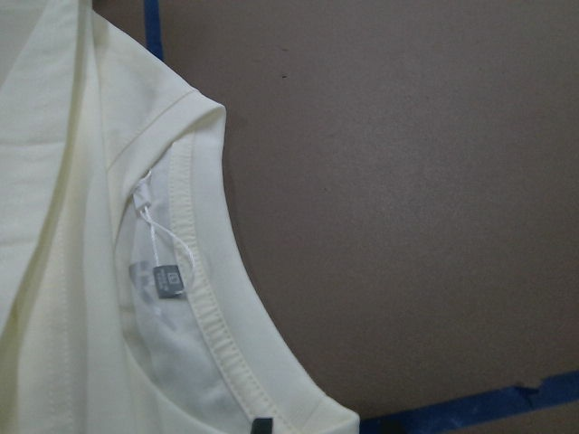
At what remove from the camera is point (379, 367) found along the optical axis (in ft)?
0.557

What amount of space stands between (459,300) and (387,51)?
14.6cm

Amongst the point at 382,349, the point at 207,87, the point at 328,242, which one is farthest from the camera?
the point at 207,87

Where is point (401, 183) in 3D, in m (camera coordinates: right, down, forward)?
(0.054, -0.016, 0.205)

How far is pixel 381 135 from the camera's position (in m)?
0.218

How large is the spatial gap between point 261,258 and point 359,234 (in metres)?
0.047

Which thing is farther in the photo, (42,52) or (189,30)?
(189,30)

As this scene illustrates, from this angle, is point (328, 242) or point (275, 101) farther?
point (275, 101)

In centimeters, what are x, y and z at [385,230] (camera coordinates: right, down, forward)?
(4.4, 0.7, 19.5)

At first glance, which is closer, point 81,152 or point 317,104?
point 81,152

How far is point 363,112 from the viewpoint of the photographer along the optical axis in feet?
0.739

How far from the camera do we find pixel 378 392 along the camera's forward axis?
16.6 centimetres

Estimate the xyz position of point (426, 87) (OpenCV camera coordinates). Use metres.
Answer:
(0.074, -0.070, 0.228)

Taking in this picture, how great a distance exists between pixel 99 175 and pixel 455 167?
17.4 cm

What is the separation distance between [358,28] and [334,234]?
0.445 ft

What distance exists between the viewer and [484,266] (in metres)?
0.183

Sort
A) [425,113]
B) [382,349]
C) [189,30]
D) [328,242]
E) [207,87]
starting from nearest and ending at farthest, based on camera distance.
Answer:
1. [382,349]
2. [328,242]
3. [425,113]
4. [207,87]
5. [189,30]

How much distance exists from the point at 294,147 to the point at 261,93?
43 millimetres

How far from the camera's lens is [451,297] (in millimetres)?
179

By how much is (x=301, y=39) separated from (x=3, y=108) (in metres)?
0.167

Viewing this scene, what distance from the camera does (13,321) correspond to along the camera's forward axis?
0.174 meters

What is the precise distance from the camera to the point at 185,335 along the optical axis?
17.2 centimetres

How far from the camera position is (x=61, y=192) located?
198mm
